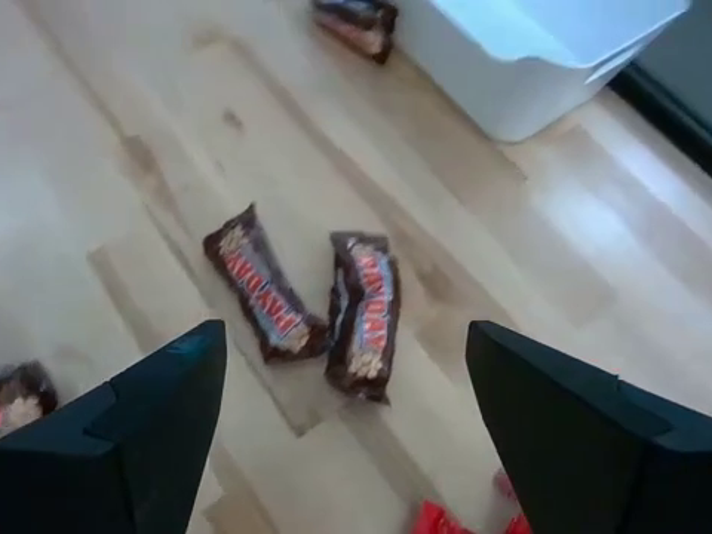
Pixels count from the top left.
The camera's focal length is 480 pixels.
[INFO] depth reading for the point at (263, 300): 252 mm
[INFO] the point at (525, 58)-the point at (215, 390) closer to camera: The point at (215, 390)
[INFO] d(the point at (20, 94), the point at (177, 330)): 202 mm
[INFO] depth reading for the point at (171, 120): 316 mm
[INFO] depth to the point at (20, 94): 303 mm
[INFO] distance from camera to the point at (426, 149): 343 mm
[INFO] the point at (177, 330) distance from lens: 259 mm
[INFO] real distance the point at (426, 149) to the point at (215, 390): 282 mm
